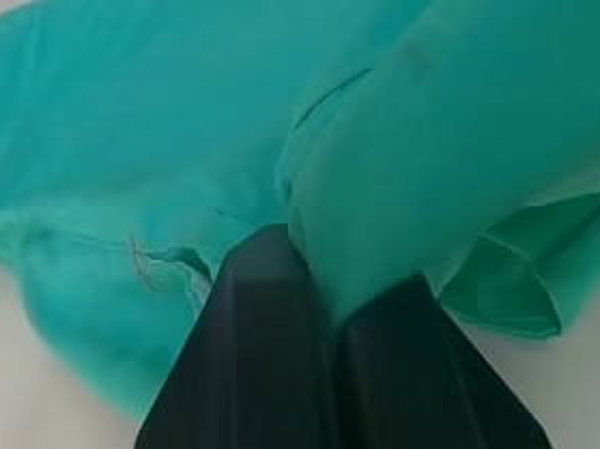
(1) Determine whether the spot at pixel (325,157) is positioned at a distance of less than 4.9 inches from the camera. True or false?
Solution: true
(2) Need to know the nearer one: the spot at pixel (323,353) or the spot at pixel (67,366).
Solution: the spot at pixel (323,353)
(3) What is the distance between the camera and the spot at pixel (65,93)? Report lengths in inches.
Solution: 8.7 inches
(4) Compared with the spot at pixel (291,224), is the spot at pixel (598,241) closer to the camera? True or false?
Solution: false
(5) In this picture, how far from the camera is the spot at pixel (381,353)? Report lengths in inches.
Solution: 2.7 inches
